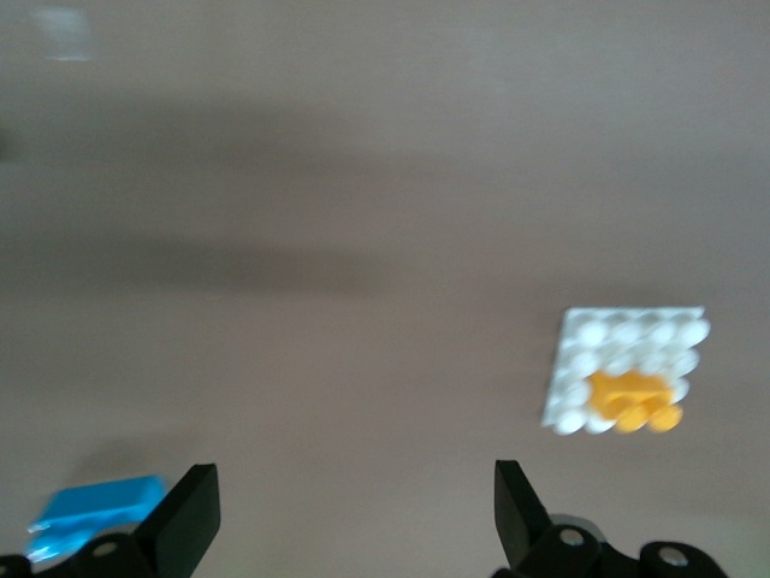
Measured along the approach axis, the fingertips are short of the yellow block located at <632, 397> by 23.9 centimeters.
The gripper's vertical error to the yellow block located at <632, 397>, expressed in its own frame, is 5.0 centimeters down.
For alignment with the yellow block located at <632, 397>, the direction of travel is right.
